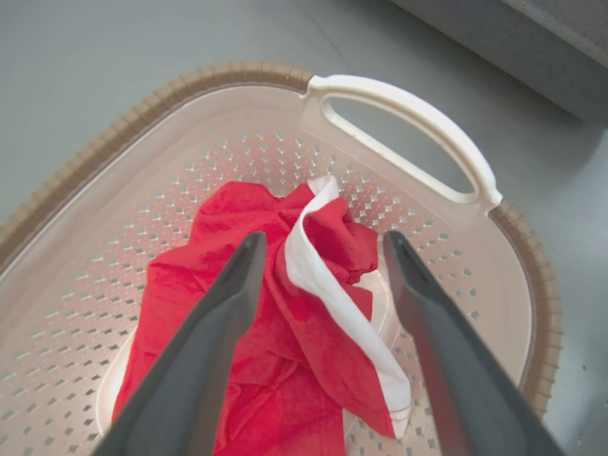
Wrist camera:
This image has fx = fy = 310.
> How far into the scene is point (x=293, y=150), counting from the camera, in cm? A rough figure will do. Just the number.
21
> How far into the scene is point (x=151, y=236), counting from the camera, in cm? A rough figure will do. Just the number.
23
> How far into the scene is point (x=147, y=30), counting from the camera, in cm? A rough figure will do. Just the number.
36
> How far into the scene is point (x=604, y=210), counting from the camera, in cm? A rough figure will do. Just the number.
31
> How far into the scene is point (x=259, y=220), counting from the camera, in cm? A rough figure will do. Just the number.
22
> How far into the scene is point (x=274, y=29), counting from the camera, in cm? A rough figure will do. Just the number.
36
